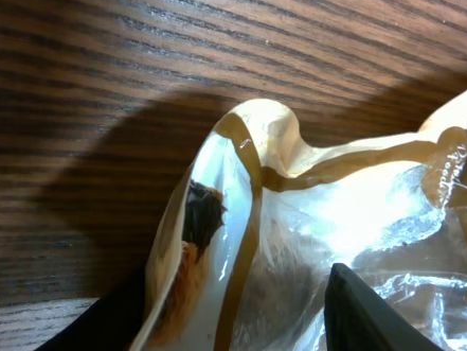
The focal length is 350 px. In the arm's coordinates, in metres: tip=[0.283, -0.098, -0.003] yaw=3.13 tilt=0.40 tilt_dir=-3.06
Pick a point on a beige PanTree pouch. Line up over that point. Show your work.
Beige PanTree pouch: pixel (434, 207)
Where the gripper would land: (230, 283)
Gap right in the image ~ 0.070 m
Gap up in the image ~ 0.012 m
Image right, in the arm's axes = (cos(yaw), sin(yaw)) = (cos(3.13), sin(3.13)) = (-1.000, 0.012)
Image up, in the arm's axes = (-sin(yaw), cos(yaw)) = (-0.012, -1.000)
Move = gap right * image right + gap up * image up = 0.070 * (-1.000, 0.012) + 0.012 * (-0.012, -1.000) = (-0.070, -0.011) m
Target = tip + move = (0.283, -0.098) + (-0.070, -0.011) = (0.213, -0.109) m
Length of the move = sqrt((-0.070)**2 + (-0.011)**2) = 0.071 m
Lined up before the move (within 0.02 m)? 0.071 >= 0.02, so no
